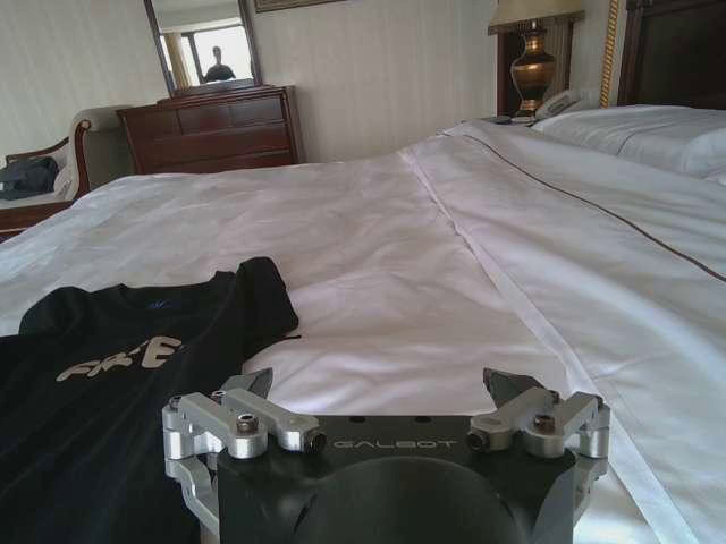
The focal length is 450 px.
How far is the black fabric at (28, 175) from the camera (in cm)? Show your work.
Actual span ≈ 24.5 cm
Opposite edges: (26, 160), (31, 195)
Apparent span = √((31 - 26)² + (195 - 160)²) = 35 px
Distance = focal length × actual span / apparent span = 450 × 24.5 / 35 = 315.0 cm
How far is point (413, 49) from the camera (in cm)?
329.2
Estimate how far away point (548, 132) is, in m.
1.559
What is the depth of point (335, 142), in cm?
355.3
